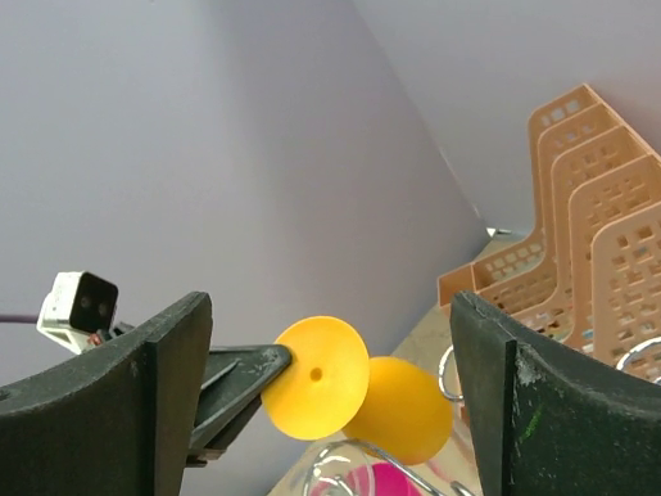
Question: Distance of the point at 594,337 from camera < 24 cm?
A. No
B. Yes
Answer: A. No

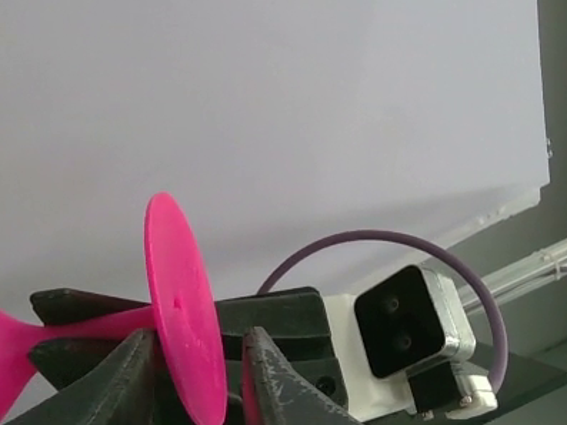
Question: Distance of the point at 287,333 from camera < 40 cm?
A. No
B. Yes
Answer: B. Yes

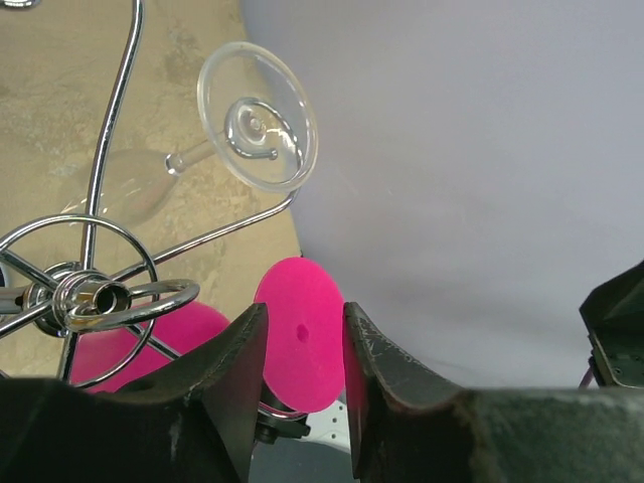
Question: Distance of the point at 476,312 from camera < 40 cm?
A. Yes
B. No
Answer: B. No

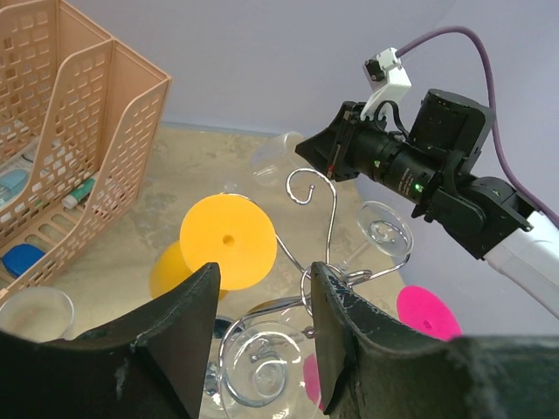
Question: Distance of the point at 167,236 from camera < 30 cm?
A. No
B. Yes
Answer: A. No

